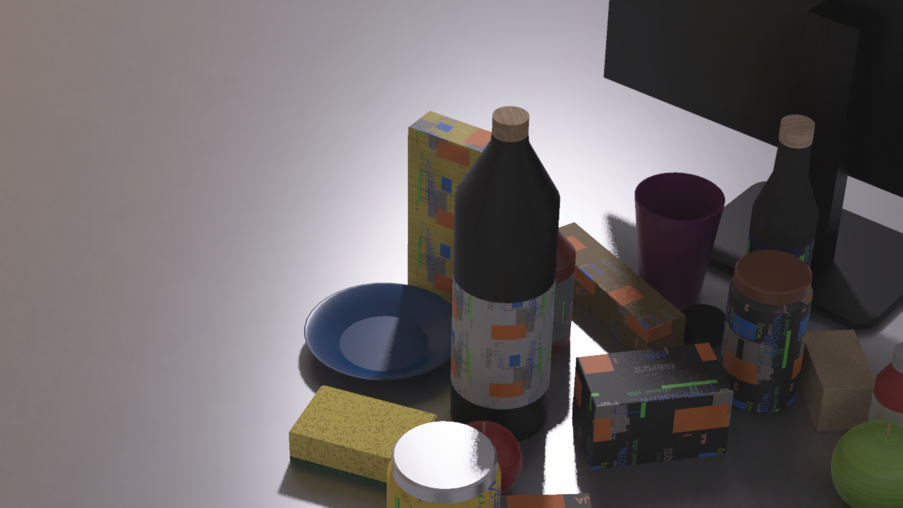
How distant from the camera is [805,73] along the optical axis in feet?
5.728

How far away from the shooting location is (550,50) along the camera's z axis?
2222 mm

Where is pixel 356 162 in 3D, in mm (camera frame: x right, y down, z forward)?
(-103, -99, 2010)

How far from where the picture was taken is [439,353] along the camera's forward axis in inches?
67.66

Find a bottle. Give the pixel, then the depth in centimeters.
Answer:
(504, 282), 153.3 centimeters

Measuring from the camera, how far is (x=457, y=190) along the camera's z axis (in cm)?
153.7

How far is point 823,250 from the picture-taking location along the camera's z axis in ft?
5.994

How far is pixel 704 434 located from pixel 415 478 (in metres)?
0.340

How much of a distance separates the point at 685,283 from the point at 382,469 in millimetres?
387

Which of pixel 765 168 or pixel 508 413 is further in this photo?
pixel 765 168

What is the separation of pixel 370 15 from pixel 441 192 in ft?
1.992

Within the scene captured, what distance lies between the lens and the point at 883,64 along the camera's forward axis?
1.717m

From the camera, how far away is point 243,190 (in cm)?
196.2

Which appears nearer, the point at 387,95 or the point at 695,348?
the point at 695,348

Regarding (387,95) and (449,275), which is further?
(387,95)

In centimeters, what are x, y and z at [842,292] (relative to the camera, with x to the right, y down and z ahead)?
(38.3, 3.8, 181.2)

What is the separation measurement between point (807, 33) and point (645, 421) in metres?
0.410

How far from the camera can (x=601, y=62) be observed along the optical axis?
7.217 feet
